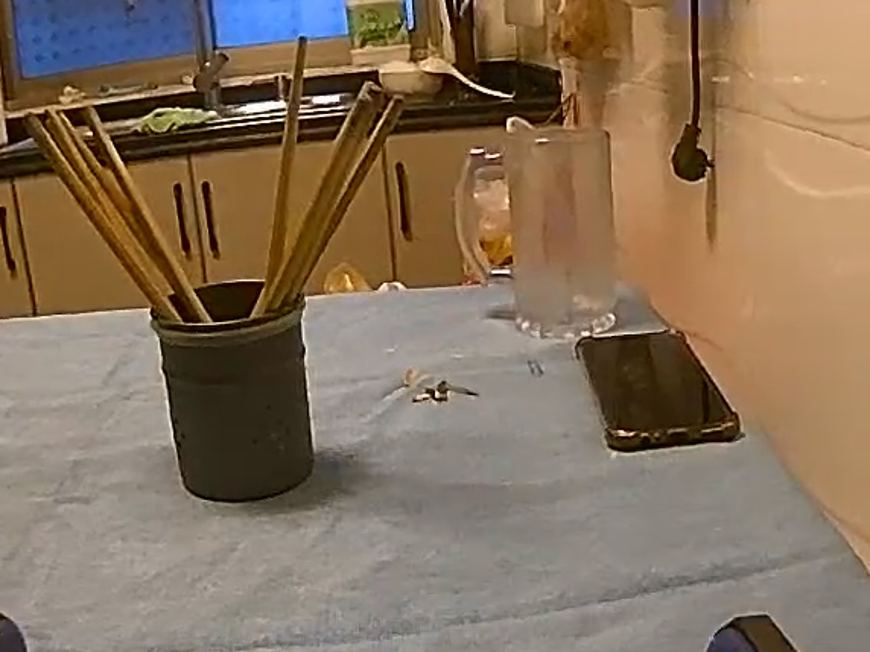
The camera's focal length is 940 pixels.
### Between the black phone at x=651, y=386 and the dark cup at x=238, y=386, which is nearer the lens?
That would be the dark cup.

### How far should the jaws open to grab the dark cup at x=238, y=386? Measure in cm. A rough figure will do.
It measures about 7cm.

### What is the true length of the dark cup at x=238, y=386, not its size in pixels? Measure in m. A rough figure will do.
About 0.12m, I think.

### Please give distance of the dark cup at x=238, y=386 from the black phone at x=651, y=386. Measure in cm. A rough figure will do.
That's roughly 26cm.

